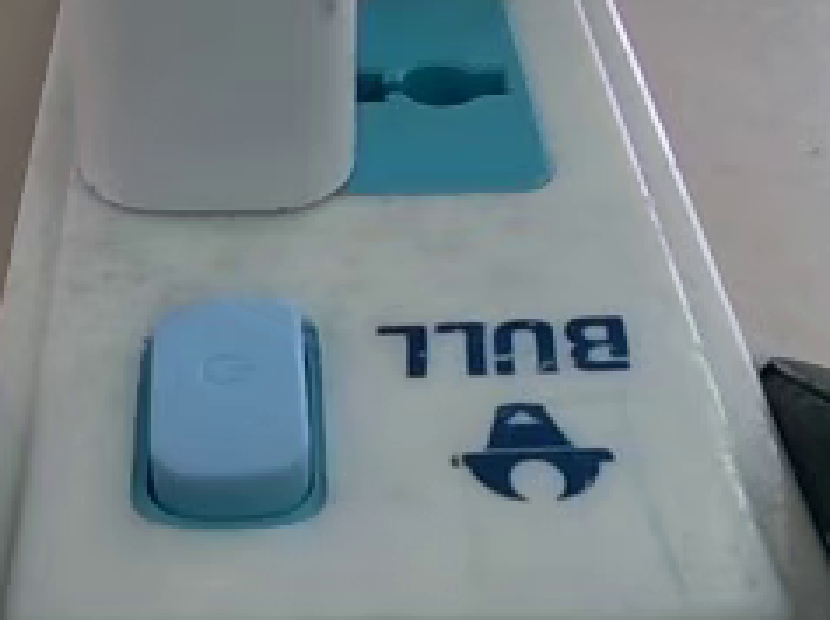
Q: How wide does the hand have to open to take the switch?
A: 1.2 cm
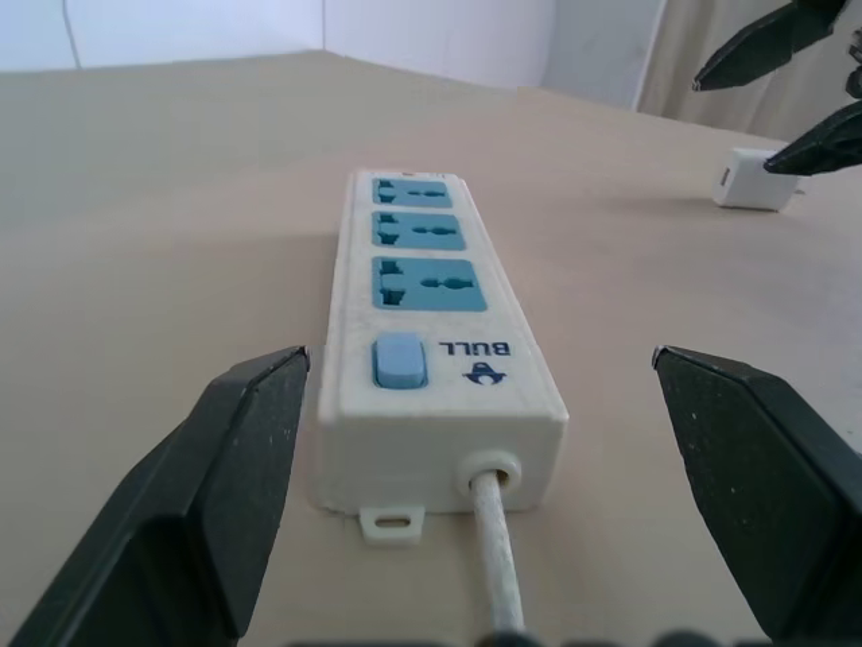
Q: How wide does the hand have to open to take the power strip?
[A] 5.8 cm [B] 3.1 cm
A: [A] 5.8 cm
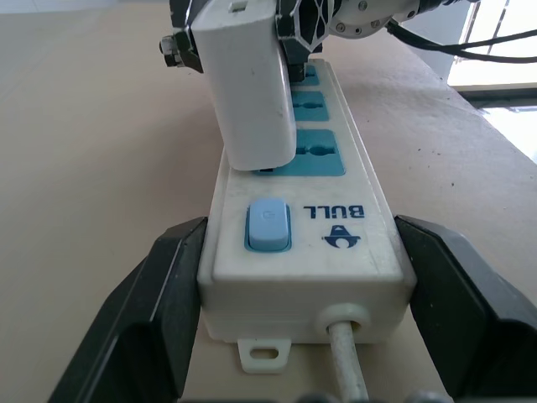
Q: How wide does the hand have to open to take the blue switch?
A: 1.2 cm
